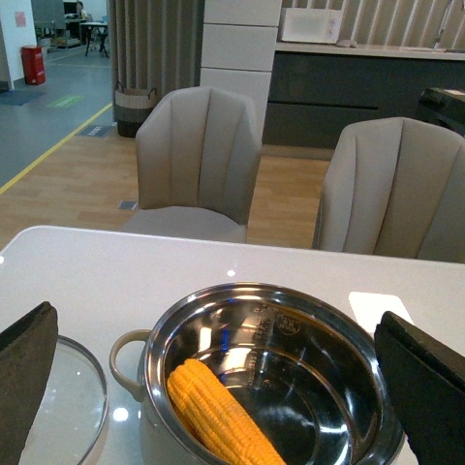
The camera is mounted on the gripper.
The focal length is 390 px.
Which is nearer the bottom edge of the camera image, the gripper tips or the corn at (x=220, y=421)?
The corn at (x=220, y=421) is closer to the bottom edge than the gripper tips.
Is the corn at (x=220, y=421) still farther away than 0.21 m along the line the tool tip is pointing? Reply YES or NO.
NO
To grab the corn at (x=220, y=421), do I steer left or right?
From what I can see, right.
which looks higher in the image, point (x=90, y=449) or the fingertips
In the image, the fingertips appear higher than point (x=90, y=449).
